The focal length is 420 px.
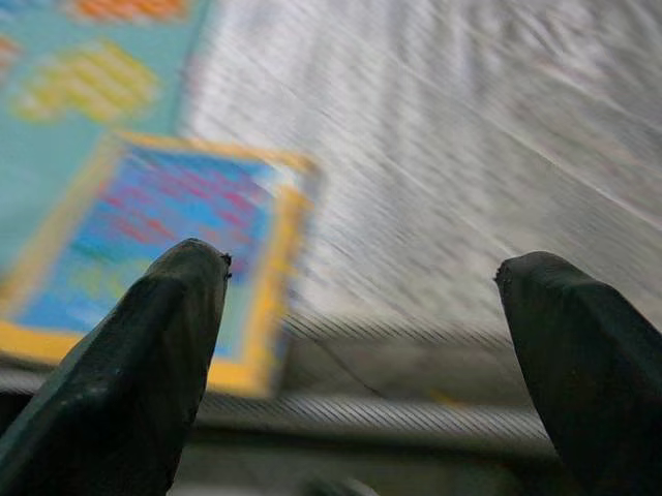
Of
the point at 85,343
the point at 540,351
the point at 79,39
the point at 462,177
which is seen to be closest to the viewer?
the point at 85,343

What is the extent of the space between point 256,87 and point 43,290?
0.792ft

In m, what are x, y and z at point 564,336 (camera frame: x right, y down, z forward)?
(0.041, 0.016, 0.075)

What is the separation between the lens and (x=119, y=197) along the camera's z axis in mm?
303

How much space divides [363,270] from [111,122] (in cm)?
24.5

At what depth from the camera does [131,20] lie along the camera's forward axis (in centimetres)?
43.2

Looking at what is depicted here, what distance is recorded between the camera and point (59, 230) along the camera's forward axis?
283 millimetres

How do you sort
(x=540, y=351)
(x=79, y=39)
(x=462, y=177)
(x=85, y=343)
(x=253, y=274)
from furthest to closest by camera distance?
(x=79, y=39) → (x=462, y=177) → (x=253, y=274) → (x=540, y=351) → (x=85, y=343)

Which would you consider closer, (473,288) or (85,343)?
(85,343)

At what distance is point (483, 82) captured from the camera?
0.40 meters

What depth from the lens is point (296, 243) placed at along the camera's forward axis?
0.970 ft

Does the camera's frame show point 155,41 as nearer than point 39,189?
No

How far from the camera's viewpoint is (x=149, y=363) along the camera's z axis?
62 millimetres

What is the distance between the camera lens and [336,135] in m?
0.36

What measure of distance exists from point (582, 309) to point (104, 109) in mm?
394

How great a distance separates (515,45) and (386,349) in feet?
1.17

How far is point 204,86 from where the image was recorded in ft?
1.27

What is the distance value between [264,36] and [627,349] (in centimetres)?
44.7

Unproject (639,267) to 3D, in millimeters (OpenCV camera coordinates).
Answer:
(216, 16, 297)

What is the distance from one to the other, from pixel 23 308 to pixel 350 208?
216 millimetres

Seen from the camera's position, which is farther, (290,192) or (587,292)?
(290,192)

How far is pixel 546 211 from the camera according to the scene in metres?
0.32

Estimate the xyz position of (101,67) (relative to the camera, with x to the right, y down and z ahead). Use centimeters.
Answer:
(-21.2, -16.3, 39.1)
